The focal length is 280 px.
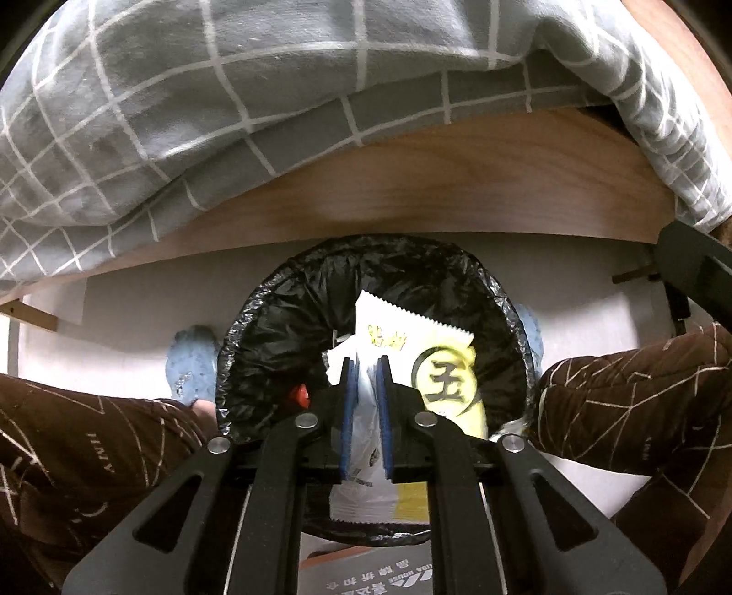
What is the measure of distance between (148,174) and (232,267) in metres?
0.404

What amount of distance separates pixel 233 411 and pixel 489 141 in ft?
0.883

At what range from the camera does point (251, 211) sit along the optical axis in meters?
0.186

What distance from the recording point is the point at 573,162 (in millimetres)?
149

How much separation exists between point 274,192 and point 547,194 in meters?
0.222

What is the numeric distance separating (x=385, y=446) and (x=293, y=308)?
0.676 feet

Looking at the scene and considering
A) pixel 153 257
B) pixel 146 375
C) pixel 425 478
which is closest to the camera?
pixel 425 478

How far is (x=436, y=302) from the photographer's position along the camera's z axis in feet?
0.941

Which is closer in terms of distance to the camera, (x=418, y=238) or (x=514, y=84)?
(x=514, y=84)

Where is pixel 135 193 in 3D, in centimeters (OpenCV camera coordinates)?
(-12.0, -5.6, 10.4)

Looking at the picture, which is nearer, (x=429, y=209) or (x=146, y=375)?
(x=429, y=209)

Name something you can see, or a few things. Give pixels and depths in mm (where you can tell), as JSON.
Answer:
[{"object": "printed box", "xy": [389, 581]}, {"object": "black-lined trash bin", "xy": [274, 320], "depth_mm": 245}, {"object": "yellow-and-white snack wrapper", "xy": [438, 375]}]

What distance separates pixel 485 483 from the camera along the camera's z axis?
62 mm

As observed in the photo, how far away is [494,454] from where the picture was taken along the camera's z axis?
0.064m

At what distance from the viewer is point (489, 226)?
0.813 ft

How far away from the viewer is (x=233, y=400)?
202 mm

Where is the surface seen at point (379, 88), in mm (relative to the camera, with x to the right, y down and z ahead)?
(7, -95, 100)

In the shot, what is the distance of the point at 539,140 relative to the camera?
0.134 meters
